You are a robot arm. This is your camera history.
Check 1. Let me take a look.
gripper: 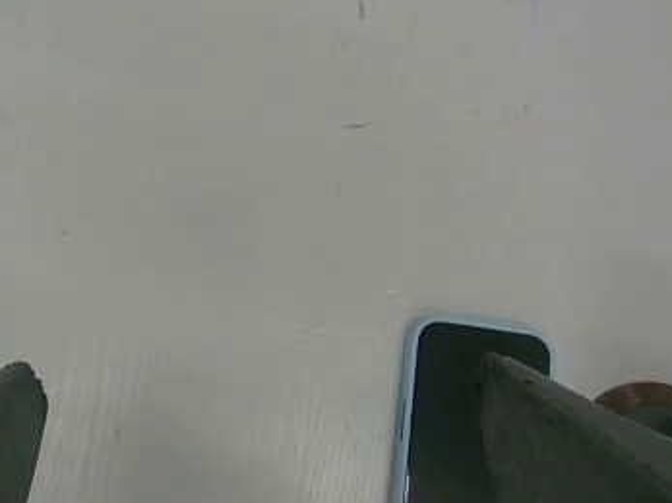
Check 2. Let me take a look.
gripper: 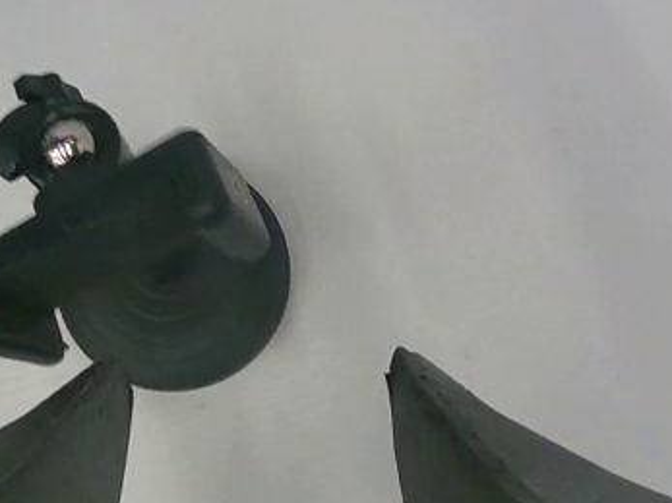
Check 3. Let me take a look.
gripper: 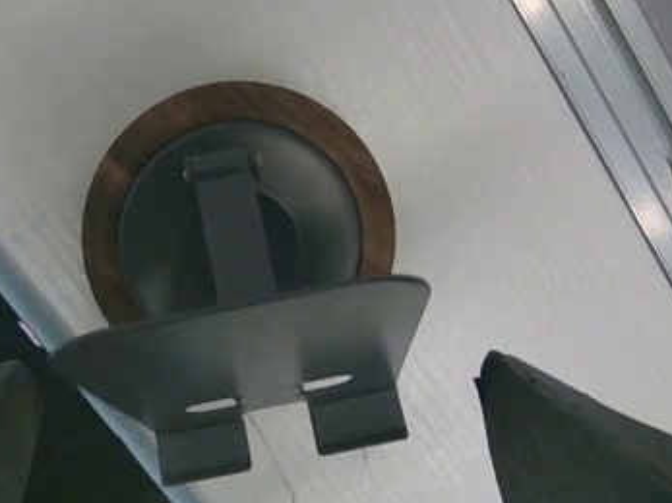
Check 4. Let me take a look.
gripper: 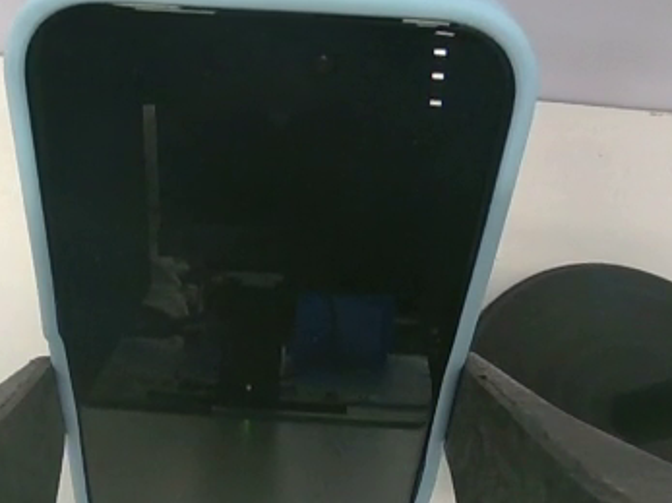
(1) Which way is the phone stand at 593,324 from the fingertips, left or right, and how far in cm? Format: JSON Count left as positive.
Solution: {"left_cm": -11.3}
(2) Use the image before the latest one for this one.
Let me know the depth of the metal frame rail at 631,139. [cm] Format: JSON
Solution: {"answer_cm": 24.1}
